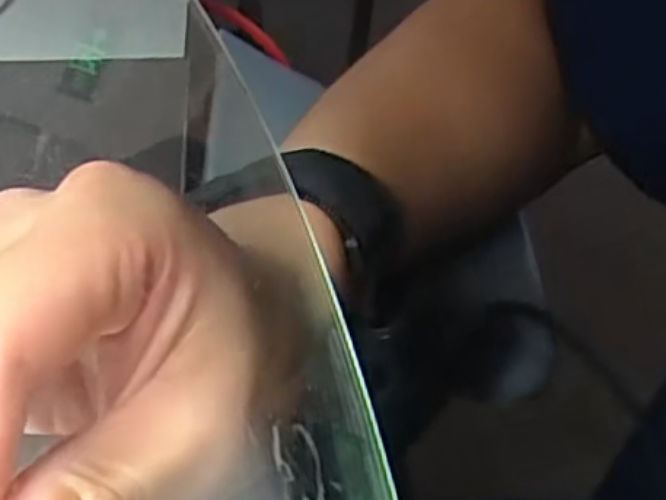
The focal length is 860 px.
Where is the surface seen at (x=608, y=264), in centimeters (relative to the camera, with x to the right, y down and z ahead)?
(10.4, 0.6, 38.6)

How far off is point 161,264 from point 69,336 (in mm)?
26

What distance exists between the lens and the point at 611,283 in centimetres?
38.7

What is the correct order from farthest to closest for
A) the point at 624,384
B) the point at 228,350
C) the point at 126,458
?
the point at 624,384 > the point at 228,350 > the point at 126,458

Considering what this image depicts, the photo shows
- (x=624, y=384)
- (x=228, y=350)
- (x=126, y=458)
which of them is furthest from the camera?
(x=624, y=384)

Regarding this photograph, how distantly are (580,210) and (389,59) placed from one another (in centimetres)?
10.3

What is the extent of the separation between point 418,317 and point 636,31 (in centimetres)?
15.9

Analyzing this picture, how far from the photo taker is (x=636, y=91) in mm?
369

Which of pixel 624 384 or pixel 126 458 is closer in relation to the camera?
pixel 126 458

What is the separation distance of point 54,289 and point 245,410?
0.154ft

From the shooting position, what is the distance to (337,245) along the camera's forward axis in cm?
24.5

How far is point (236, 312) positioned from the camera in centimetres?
17.0

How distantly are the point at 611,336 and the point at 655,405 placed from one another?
0.117 ft

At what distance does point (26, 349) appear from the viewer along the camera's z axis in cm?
12.9

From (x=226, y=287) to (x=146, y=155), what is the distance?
25.8cm

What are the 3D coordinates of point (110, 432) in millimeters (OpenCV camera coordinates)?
(-40, 33, 150)

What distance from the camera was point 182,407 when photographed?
16.0 centimetres

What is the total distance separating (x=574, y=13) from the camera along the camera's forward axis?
1.178ft

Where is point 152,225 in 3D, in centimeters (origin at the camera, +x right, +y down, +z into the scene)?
(-3.3, -0.5, 15.5)

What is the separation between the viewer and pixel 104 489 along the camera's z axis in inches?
5.41

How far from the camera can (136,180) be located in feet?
0.526
